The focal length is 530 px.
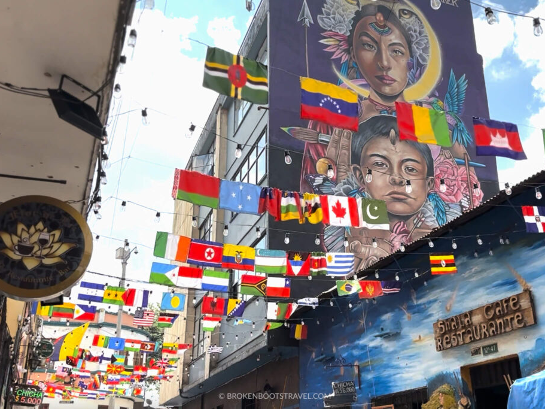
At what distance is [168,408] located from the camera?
39.0m

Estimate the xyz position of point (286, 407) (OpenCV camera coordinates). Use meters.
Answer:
(0.54, 7.59, 19.95)

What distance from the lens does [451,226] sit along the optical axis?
12881mm

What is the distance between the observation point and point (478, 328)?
11.8 metres

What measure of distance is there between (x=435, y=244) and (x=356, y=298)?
3867 mm

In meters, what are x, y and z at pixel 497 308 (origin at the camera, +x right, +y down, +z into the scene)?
(4.82, 2.22, 11.40)

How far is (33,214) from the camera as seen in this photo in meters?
6.58

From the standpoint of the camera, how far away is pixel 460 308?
494 inches

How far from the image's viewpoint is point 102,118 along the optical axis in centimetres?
650

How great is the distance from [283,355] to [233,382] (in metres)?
6.22

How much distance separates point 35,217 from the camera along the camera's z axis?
6.57 metres

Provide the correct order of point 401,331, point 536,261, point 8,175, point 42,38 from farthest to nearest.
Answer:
point 401,331
point 536,261
point 8,175
point 42,38

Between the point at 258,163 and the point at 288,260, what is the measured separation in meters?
7.62

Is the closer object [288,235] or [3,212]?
[3,212]

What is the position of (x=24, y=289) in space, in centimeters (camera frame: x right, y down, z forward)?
(-287, 99, 620)

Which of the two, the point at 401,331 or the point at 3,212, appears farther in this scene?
the point at 401,331

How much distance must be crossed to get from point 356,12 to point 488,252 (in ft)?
51.0

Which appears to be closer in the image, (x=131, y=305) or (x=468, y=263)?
(x=468, y=263)

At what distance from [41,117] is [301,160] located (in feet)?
49.0

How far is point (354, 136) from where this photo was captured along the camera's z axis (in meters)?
22.2

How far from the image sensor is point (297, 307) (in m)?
17.8

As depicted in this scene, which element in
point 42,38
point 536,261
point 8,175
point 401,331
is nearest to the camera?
point 42,38

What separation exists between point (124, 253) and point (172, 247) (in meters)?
17.7
